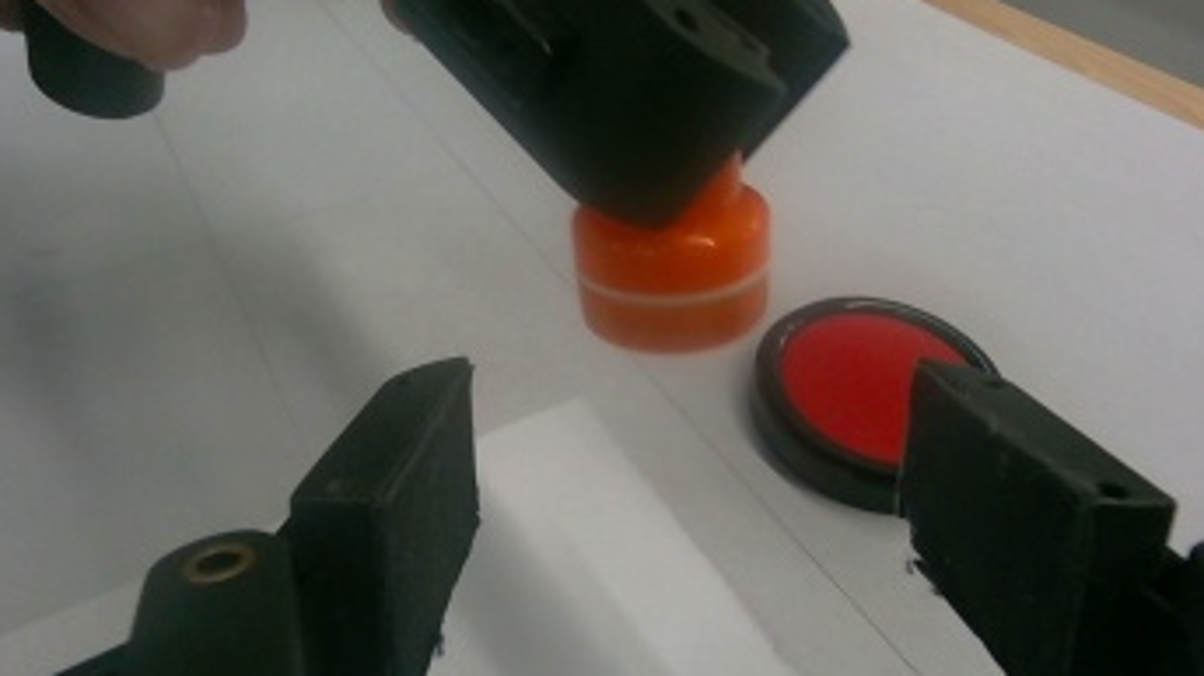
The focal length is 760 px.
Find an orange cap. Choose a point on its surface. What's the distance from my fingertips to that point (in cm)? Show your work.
Where the fingertips would meet: pixel (681, 428), depth ~ 11.2 cm
Orange cap: pixel (670, 281), depth ~ 8.2 cm
Forward = object depth - fingertip depth = 8.2 - 11.2 = -3.0 cm
Right of the fingertips ~ -0.4 cm
Down from the fingertips ~ -1.8 cm
Distance = sqrt(forward**2 + right**2 + down**2) = sqrt((-3.0)**2 + (-0.4)**2 + (-1.8)**2) = 3.5 cm
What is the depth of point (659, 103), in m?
0.067
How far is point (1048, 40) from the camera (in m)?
0.445
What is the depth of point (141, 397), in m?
0.203
